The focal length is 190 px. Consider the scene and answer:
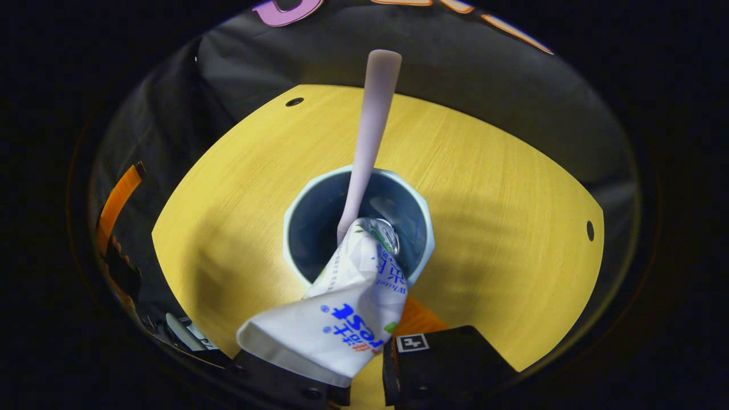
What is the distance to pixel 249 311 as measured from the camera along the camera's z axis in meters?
0.18

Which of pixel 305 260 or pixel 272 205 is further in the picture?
pixel 272 205

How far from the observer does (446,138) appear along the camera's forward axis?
1.010 feet

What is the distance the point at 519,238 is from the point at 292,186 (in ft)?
1.22

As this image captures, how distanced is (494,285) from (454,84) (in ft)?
1.48

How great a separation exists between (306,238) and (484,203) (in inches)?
10.09

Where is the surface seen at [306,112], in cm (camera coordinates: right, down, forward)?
(-14.5, -27.2, 37.7)

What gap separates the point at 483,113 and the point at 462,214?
320 millimetres

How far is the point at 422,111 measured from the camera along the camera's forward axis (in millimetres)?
350

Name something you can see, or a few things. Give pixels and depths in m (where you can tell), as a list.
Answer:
- toothpaste [342, 307]
- toothbrush [370, 130]
- cup [424, 228]
- yellow desktop [502, 187]: 0.251 m

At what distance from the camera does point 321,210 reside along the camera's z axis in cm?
12.9

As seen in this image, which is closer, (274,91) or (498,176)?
(498,176)

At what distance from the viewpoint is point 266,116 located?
1.304ft

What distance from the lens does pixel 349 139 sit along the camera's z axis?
0.32m

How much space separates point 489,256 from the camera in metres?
0.20

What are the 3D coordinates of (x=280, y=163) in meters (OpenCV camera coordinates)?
(-0.152, -0.094, 0.297)

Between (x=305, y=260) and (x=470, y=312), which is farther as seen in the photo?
(x=470, y=312)

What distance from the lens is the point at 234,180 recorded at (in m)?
0.29
